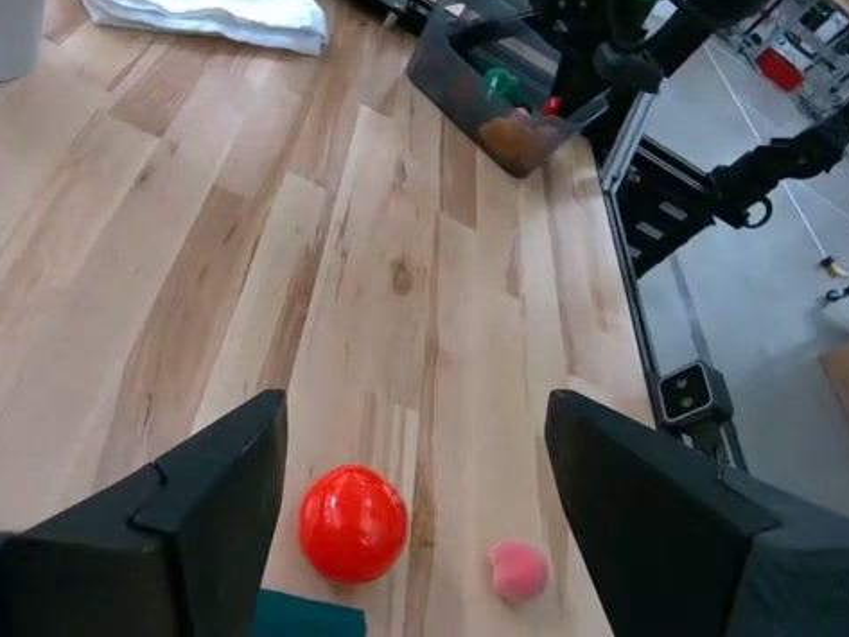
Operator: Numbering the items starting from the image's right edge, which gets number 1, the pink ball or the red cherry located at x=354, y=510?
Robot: the pink ball
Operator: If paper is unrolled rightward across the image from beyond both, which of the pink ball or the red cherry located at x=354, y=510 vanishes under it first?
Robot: the red cherry
